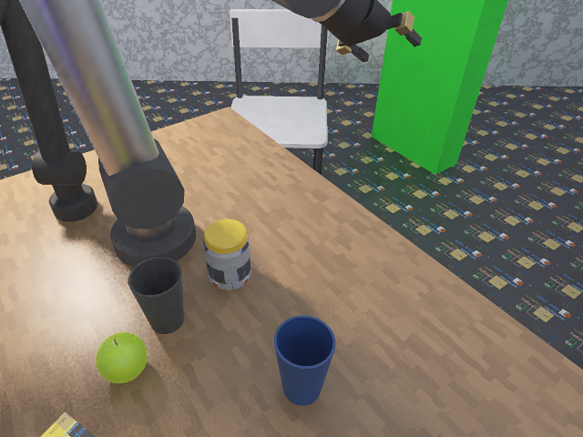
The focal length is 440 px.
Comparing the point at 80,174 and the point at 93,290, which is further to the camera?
the point at 80,174

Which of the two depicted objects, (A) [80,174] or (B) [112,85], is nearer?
(B) [112,85]

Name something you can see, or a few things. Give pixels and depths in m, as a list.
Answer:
- jar [227, 254]: 0.618 m
- cup [303, 350]: 0.544 m

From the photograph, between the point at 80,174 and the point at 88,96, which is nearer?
the point at 88,96

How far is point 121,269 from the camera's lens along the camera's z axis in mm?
697

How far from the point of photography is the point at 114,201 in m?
0.598

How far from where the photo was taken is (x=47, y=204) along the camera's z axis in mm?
817

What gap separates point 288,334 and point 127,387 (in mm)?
221

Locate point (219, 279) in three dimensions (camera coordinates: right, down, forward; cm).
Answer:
(-10.7, 9.0, 64.8)

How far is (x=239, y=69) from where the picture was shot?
78.12 inches

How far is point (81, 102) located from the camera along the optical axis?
1.722 ft

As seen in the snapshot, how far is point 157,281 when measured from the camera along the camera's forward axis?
60.8 centimetres

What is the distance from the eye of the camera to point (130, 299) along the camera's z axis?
65.2 cm

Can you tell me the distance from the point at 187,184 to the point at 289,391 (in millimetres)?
492

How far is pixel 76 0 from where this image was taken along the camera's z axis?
455 millimetres

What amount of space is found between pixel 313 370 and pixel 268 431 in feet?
0.368

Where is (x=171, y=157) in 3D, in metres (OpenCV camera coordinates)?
(-0.262, -0.134, 0.945)

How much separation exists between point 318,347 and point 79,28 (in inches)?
17.86
